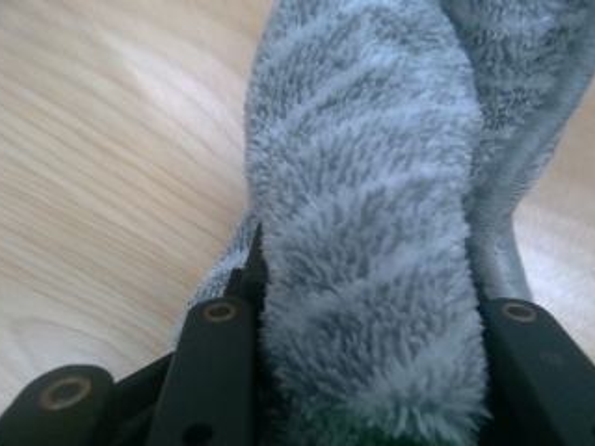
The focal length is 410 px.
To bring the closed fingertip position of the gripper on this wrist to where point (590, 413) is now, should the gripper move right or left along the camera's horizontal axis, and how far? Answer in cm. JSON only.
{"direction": "right", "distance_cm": 2.5}

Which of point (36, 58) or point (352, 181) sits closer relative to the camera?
point (352, 181)

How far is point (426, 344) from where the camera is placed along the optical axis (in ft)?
0.208

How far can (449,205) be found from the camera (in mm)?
69

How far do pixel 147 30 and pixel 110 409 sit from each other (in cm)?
14.4

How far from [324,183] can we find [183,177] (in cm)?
8.6

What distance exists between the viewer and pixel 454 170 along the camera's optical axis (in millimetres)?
70

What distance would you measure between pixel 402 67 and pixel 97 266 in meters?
0.120

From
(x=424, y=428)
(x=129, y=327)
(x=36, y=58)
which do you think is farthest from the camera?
(x=36, y=58)

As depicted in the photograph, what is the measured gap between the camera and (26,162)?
0.492 feet

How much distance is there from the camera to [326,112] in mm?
75

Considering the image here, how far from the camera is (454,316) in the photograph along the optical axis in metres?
0.065

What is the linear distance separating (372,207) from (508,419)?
0.039m

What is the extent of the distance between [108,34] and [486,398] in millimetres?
173

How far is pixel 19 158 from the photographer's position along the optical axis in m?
0.150

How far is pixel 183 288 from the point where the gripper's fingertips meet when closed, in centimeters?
5.9

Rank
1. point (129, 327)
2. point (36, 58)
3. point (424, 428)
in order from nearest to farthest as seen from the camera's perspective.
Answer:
point (424, 428)
point (129, 327)
point (36, 58)

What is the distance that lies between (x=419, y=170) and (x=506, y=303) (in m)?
0.031

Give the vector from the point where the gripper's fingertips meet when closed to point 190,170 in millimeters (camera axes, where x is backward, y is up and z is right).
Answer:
(-33, 25, -50)

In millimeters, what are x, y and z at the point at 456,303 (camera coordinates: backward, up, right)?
(-66, -13, 26)

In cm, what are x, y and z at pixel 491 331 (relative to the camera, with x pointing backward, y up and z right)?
(-6.8, -1.9, 3.4)

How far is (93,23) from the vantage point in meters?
0.159

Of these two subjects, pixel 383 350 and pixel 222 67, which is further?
pixel 222 67

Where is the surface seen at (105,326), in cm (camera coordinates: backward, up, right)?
(-13.7, -3.5, -6.5)

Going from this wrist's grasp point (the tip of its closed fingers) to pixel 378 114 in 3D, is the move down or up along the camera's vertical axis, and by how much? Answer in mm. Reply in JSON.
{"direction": "up", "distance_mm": 26}

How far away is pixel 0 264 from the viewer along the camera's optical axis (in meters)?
0.143

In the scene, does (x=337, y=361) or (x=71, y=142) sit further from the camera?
(x=71, y=142)
